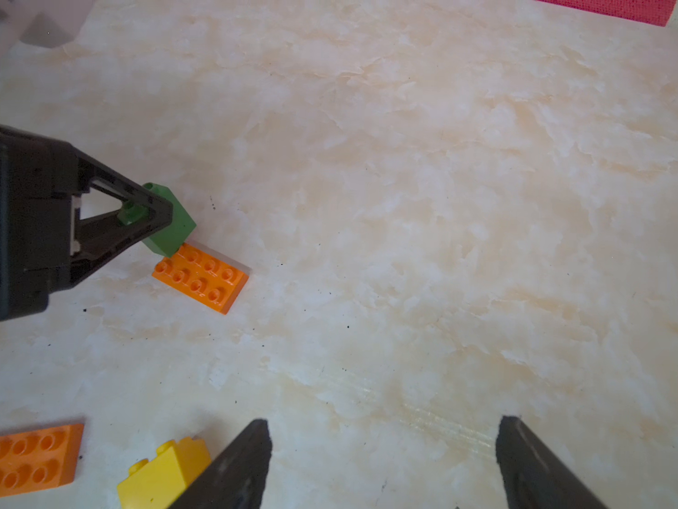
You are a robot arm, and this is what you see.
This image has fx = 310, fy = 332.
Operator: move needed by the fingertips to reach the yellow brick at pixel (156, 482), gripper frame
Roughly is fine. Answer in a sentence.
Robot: The move is 12 cm to the left, 8 cm down and 3 cm forward.
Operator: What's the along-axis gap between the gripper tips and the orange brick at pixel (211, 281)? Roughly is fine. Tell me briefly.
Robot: Close to 14 cm.
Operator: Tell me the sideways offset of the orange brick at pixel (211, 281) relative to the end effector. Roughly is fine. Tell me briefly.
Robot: Approximately 13 cm to the left.
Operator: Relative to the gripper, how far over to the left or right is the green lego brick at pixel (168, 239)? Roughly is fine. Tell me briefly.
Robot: Estimate: 16 cm to the left.
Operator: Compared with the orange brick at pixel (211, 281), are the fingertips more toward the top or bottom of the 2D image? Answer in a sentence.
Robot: The fingertips are closer to the bottom edge than the orange brick at pixel (211, 281).
